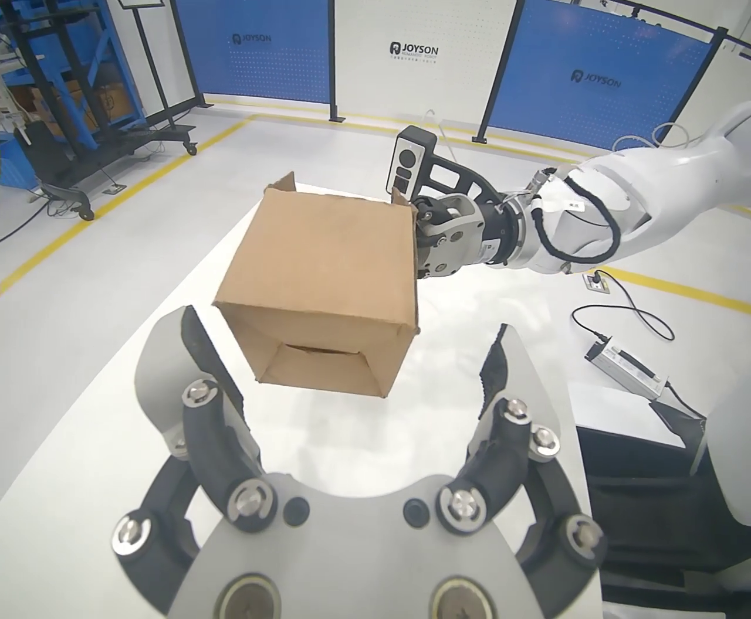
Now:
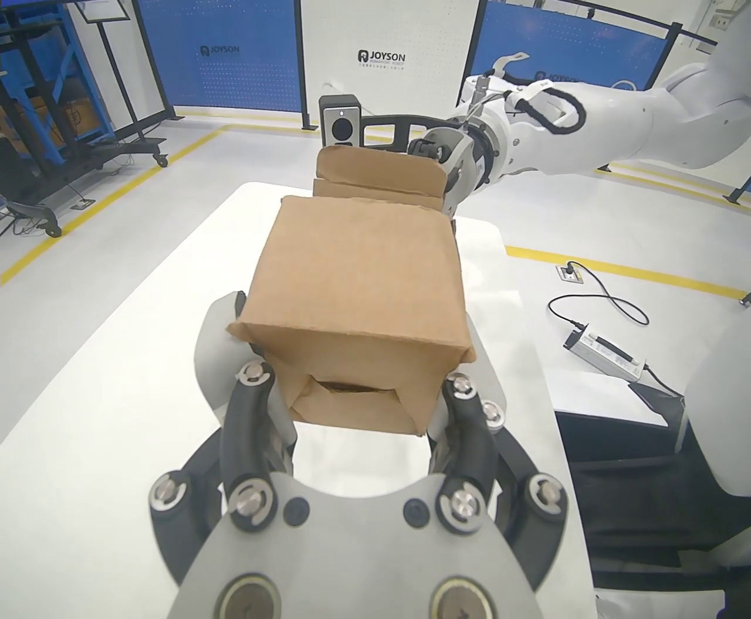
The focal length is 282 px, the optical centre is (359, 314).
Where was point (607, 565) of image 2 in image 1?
[612, 579]
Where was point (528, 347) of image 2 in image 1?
[554, 365]
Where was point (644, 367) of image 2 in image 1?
[666, 384]
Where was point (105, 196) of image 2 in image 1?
[136, 182]
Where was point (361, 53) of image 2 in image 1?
[393, 45]
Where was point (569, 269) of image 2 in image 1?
[596, 278]
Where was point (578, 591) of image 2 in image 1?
[586, 603]
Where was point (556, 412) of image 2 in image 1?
[577, 428]
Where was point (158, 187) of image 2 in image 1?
[187, 175]
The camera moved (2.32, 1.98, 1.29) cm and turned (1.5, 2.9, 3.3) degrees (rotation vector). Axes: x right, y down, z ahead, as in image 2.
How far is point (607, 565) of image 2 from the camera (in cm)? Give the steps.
Same point in image 1: (612, 579)
Lens distortion: too large to triangulate
Estimated depth ≈ 50.2 cm
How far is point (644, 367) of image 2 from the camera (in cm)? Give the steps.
Same point in image 1: (666, 384)
Lens distortion: too large to triangulate
Estimated depth ≈ 107.8 cm
